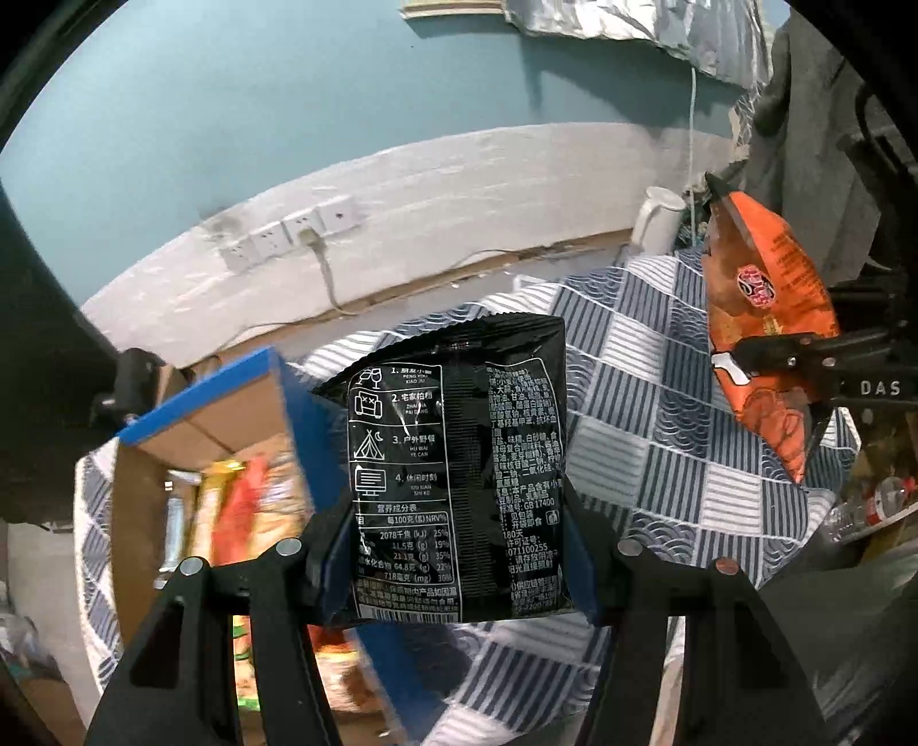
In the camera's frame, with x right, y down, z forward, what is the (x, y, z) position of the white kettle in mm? (542, -447, 763)
